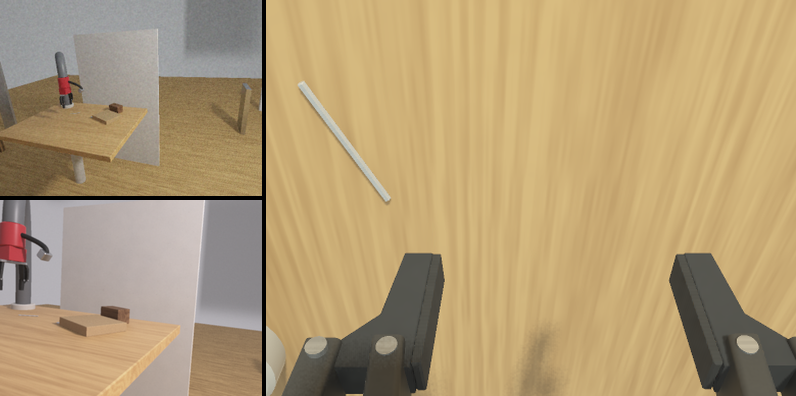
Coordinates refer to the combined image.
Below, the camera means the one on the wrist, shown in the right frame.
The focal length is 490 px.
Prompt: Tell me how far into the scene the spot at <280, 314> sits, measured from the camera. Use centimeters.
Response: 28 centimeters

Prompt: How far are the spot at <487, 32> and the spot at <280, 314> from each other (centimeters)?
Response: 21 centimeters

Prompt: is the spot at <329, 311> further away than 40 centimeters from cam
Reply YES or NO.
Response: NO

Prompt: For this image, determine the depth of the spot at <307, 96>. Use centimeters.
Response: 19 centimeters

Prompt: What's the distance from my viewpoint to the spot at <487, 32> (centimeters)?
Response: 18 centimeters

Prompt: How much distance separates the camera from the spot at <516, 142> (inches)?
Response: 8 inches

